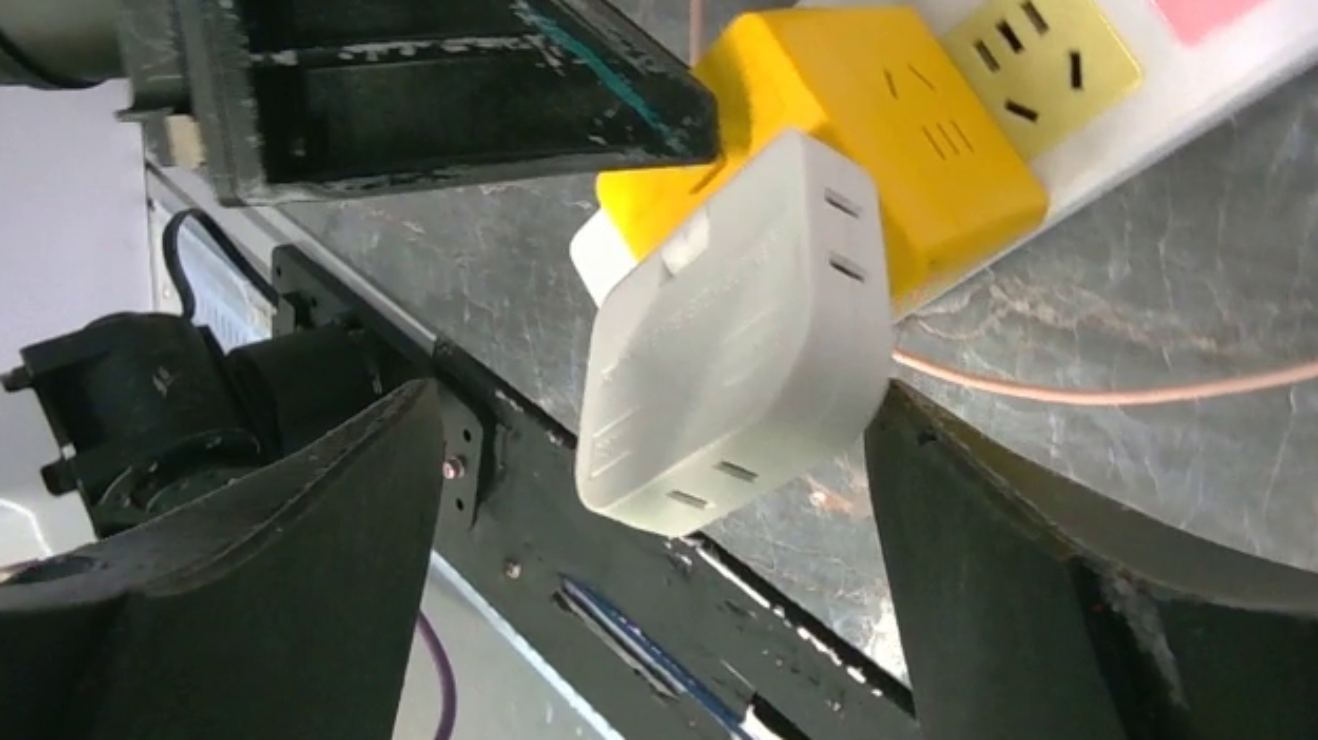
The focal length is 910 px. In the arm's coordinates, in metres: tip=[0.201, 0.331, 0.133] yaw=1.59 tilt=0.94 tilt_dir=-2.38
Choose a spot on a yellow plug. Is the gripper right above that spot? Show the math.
Yellow plug: pixel (838, 72)
Where the gripper would land: (654, 398)
Gap right in the image ≈ 0.003 m
Gap up in the image ≈ 0.052 m
Image right, in the arm's axes = (cos(yaw), sin(yaw)) = (cos(1.59), sin(1.59)) = (-0.019, 1.000)
Image up, in the arm's axes = (-sin(yaw), cos(yaw)) = (-1.000, -0.019)
Move = gap right × image right + gap up × image up = 0.003 × (-0.019, 1.000) + 0.052 × (-1.000, -0.019) = (-0.052, 0.002) m
New position = tip + move = (0.201, 0.331) + (-0.052, 0.002) = (0.149, 0.333) m
Distance to move = √((-0.052)² + 0.002²) = 0.052 m
Lined up (within 0.02 m)? 0.052 ≥ 0.02, so no
